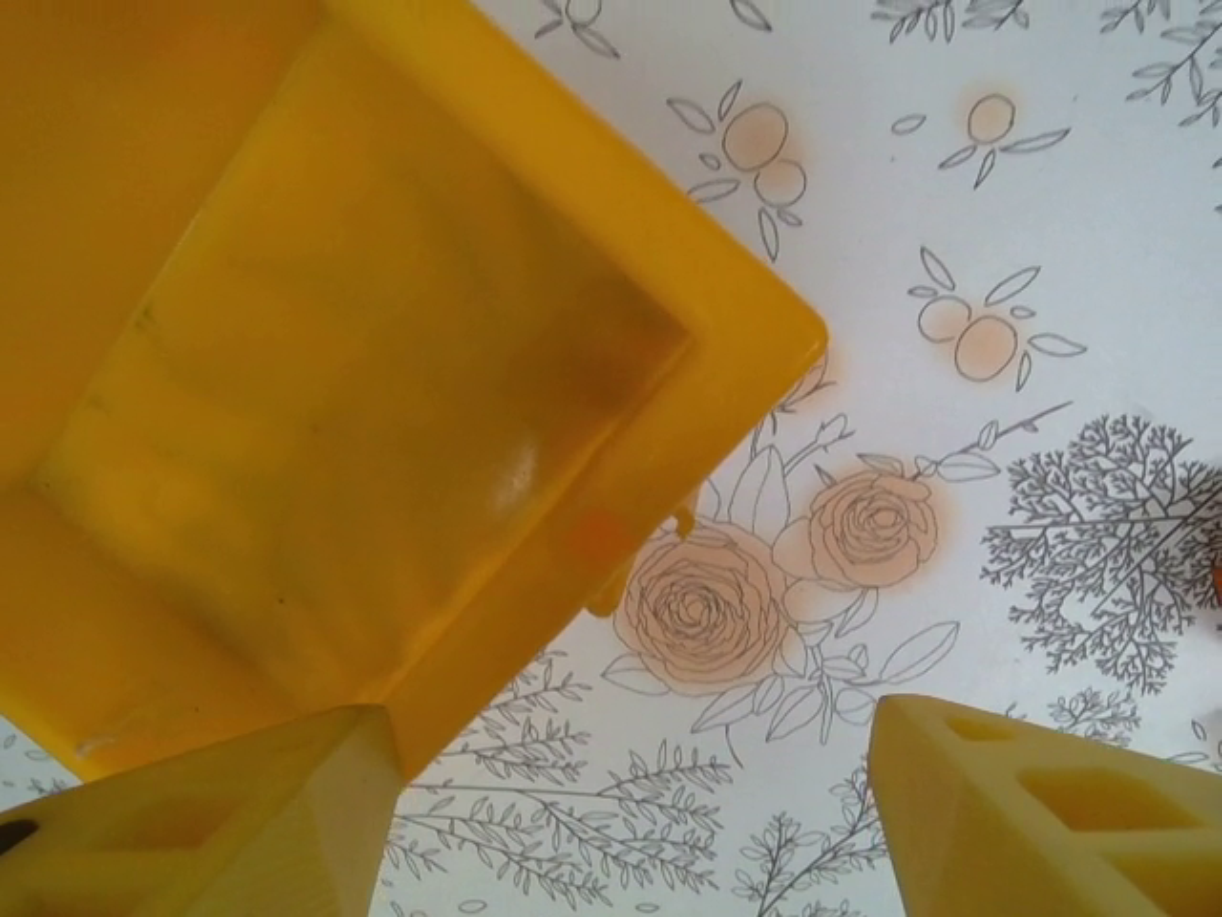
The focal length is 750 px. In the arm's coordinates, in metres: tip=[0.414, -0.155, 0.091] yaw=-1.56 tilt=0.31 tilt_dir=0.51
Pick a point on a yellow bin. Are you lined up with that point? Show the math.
Yellow bin: pixel (382, 383)
Where the gripper would land: (680, 556)
Gap right in the image ≈ -0.064 m
Gap up in the image ≈ 0.040 m
Image right, in the arm's axes = (cos(yaw), sin(yaw)) = (cos(-1.56), sin(-1.56)) = (0.011, -1.000)
Image up, in the arm's axes = (-sin(yaw), cos(yaw)) = (1.000, 0.011)
Move = gap right × image right + gap up × image up = -0.064 × (0.011, -1.000) + 0.040 × (1.000, 0.011) = (0.039, 0.064) m
Target = tip + move = (0.414, -0.155) + (0.039, 0.064) = (0.453, -0.091) m
Length of the move = √(0.039² + 0.064²) = 0.075 m
Lined up (within 0.02 m)? 0.075 ≥ 0.02, so no
